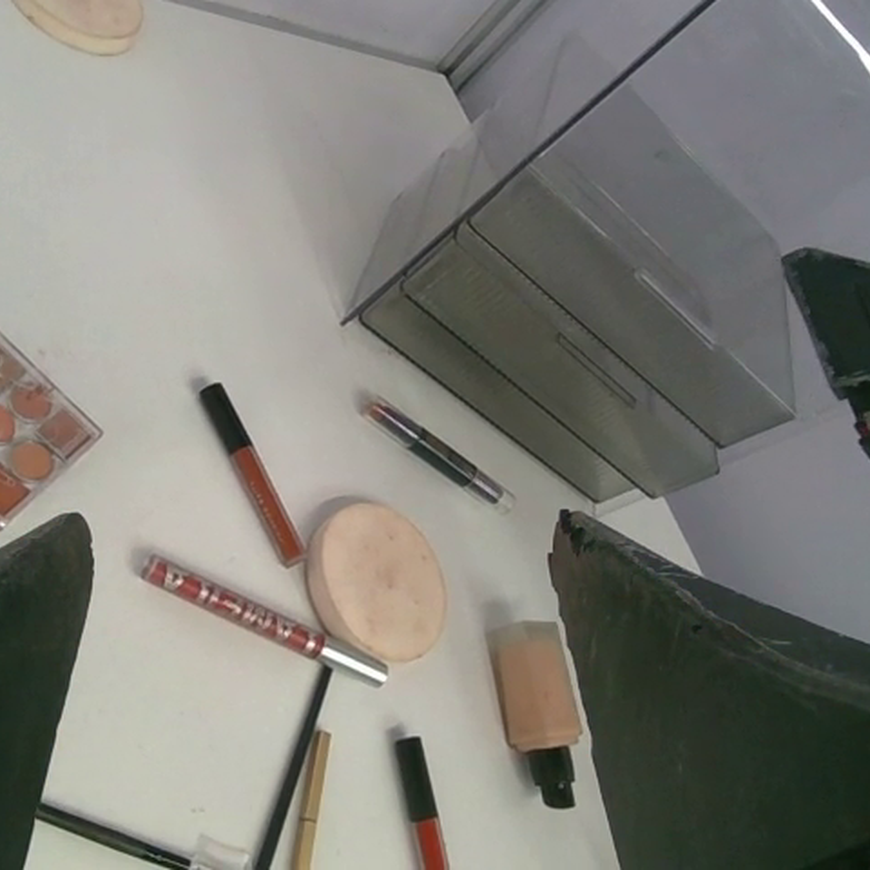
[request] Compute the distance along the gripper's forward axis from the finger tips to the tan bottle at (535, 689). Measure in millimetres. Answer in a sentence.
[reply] Measured along the approach axis, the fingertips are short of the tan bottle at (535, 689) by 87 mm.
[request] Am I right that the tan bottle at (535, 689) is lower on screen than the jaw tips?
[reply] Yes.
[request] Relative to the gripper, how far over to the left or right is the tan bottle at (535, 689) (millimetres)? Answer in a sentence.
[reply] For the fingers to line up with the tan bottle at (535, 689), the hand should shift 118 mm to the right.
